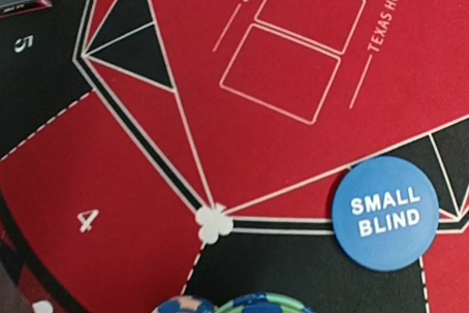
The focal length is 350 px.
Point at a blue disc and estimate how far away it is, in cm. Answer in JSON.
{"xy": [384, 212], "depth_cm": 14.1}
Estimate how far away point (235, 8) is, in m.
0.158
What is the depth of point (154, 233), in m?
0.148
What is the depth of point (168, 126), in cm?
15.3
